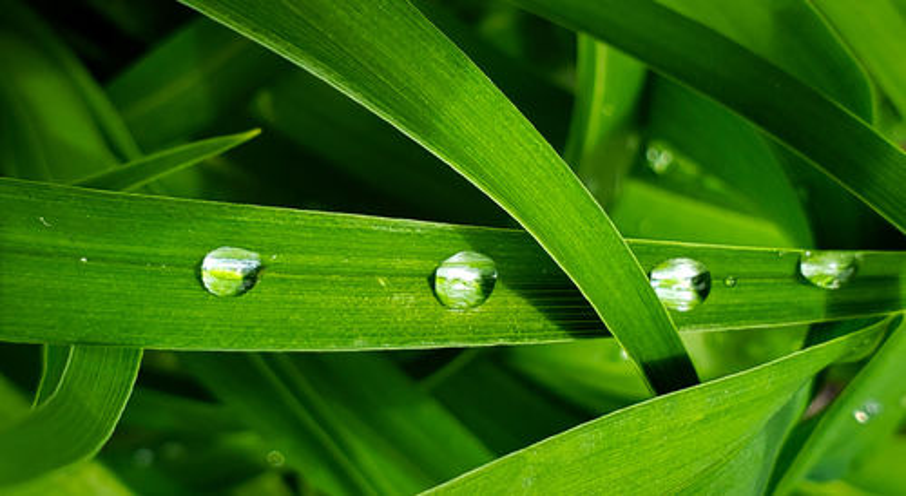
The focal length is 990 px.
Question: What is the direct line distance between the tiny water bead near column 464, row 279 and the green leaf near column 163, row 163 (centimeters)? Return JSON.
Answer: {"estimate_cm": 2.6}

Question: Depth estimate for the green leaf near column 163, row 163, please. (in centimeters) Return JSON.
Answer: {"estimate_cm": 7.6}

